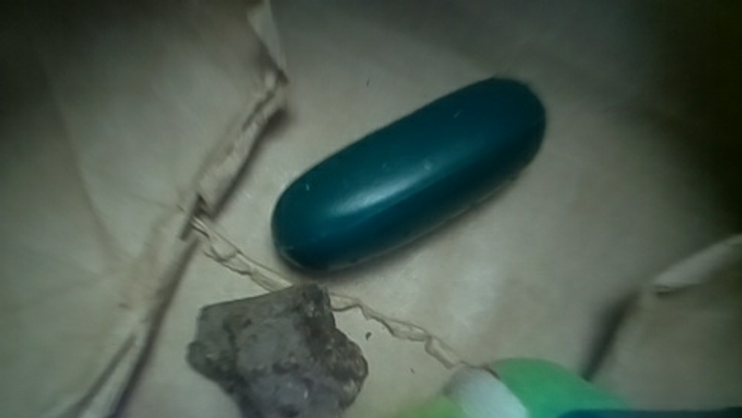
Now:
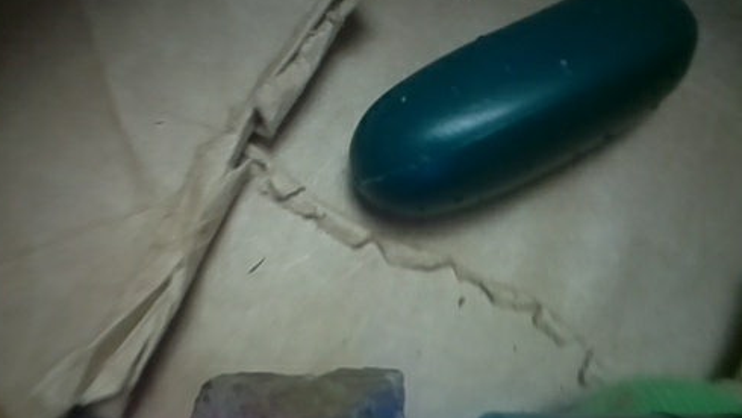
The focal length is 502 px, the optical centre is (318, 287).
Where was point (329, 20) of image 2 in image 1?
[255, 121]
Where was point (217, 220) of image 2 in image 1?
[171, 279]
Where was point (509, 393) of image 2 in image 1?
[409, 406]
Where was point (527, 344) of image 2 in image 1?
[423, 367]
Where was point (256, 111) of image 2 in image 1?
[199, 195]
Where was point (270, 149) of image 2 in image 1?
[212, 219]
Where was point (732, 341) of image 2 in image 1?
[592, 358]
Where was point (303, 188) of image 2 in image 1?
[239, 251]
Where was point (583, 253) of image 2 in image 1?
[466, 293]
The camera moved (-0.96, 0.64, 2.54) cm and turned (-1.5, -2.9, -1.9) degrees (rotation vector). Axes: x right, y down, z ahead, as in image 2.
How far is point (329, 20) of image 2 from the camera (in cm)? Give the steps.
Match in image 1: (255, 121)
Lens distortion: small
Corrected for the turn = (255, 121) rotated by (1.5, 2.9, 1.9) degrees = (286, 106)
Shift in y = 106 - 20 = 86 px
Pixels from centre = 106 - 287 = -181 px
Depth = (focal length * move down - pixels from centre * move ahead) / shift = (502 * 0.64 - (-181) * 2.54) / 86 = (321.28 - (-459.74)) / 86 = 781.02 / 86 = 9.1 cm
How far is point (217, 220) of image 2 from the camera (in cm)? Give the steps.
Match in image 1: (171, 279)
Lens distortion: small
Corrected for the turn = (171, 279) rotated by (1.5, 2.9, 1.9) degrees = (199, 262)
Shift in y = 262 - 220 = 42 px
Pixels from centre = 262 - 287 = -25 px
Depth = (focal length * move down - pixels from centre * move ahead) / shift = (502 * 0.64 - (-25) * 2.54) / 42 = (321.28 - (-63.5)) / 42 = 384.78 / 42 = 9.2 cm
